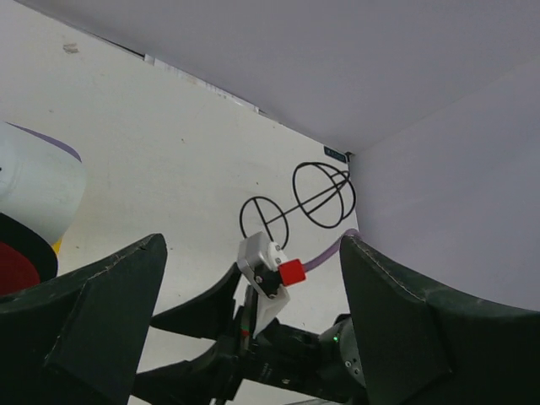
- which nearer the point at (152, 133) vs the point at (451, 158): the point at (152, 133)
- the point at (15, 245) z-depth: 0.364 m
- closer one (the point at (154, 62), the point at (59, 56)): the point at (59, 56)
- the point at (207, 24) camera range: 0.693 m
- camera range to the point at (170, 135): 0.706 m
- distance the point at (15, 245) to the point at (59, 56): 0.419 m
